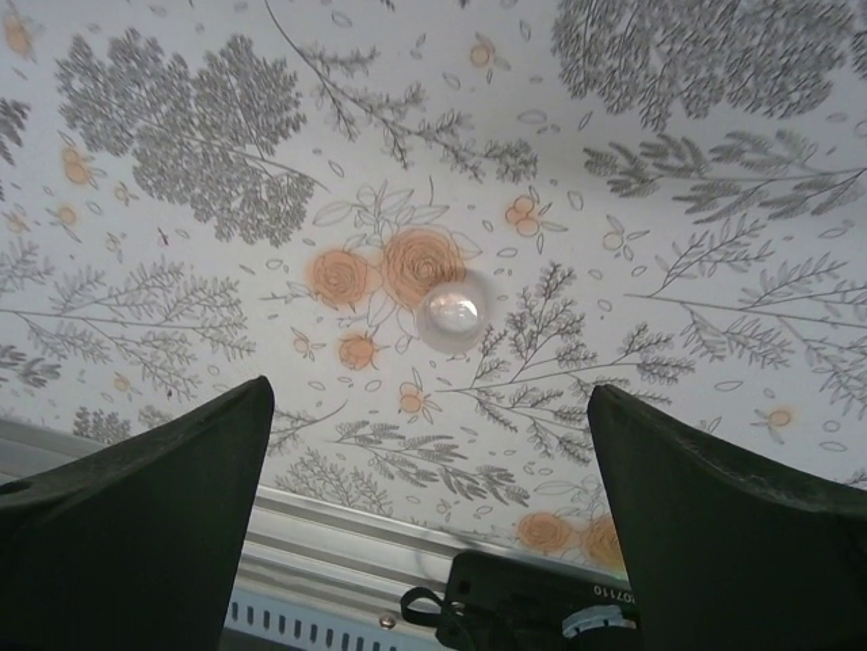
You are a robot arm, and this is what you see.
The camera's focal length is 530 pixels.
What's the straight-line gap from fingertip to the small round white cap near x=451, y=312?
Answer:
Looks like 10.8 centimeters.
